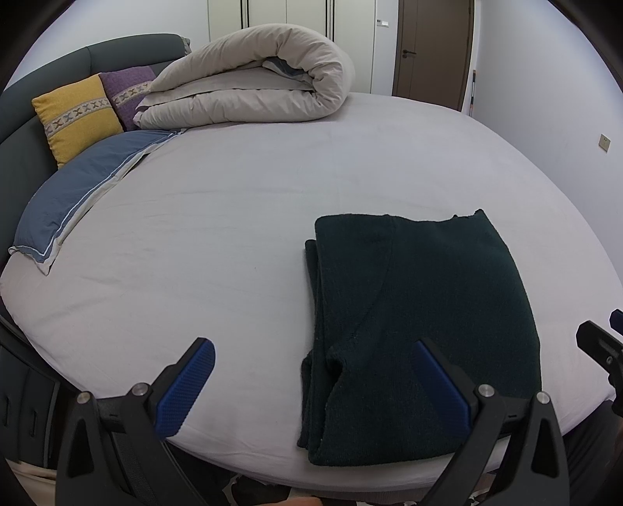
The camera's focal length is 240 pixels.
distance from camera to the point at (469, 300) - 21 centimeters
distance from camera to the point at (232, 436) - 16 centimeters
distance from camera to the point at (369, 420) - 14 centimeters
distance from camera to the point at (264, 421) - 17 centimeters
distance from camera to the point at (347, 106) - 87 centimeters
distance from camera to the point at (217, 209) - 36 centimeters
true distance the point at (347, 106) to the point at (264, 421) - 112 centimeters
